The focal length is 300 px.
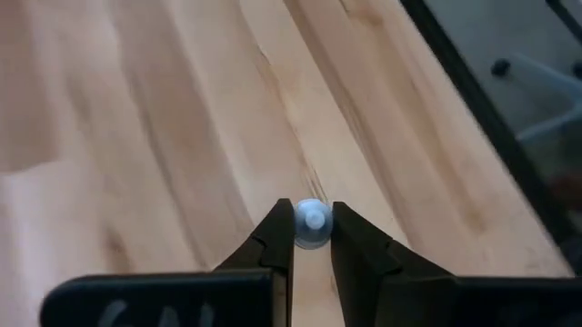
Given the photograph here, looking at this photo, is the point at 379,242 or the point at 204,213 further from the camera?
the point at 204,213

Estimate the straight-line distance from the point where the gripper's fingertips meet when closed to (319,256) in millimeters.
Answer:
84

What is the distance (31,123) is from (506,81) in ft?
4.49

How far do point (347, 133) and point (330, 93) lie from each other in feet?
0.11

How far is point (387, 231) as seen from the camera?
193 millimetres

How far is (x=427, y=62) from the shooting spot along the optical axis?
0.24 meters

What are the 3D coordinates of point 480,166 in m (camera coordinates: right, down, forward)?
(0.136, 0.000, 0.212)

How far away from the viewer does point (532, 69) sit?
1120mm

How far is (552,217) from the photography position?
20.3 cm

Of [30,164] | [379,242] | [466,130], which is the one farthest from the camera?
[466,130]

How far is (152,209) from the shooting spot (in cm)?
18.5

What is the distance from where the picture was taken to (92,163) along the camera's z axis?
0.626 feet

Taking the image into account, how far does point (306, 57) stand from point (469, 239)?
0.17m

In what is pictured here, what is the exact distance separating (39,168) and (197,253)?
0.12 meters

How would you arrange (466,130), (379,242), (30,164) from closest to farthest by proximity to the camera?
1. (379,242)
2. (30,164)
3. (466,130)

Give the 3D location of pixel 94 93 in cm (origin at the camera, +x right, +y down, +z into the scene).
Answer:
(-14.0, -5.2, 20.5)

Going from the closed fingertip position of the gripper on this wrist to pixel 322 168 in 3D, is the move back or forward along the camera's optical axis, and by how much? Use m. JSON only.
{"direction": "forward", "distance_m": 0.093}

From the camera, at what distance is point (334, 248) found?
96mm

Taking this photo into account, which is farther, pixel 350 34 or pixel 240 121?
pixel 350 34

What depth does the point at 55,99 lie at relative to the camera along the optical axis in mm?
202

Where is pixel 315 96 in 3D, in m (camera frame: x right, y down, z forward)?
(0.016, -0.052, 0.219)

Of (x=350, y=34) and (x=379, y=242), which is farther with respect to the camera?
(x=350, y=34)

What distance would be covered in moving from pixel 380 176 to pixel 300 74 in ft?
0.32

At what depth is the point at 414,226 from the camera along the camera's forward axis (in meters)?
0.20

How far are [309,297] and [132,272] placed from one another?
107 mm

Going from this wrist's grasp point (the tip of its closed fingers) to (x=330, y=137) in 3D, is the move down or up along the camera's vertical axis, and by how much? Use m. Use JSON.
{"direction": "up", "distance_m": 0.039}

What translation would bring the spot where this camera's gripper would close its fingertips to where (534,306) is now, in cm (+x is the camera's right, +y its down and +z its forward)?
(2.1, -0.1, -7.2)
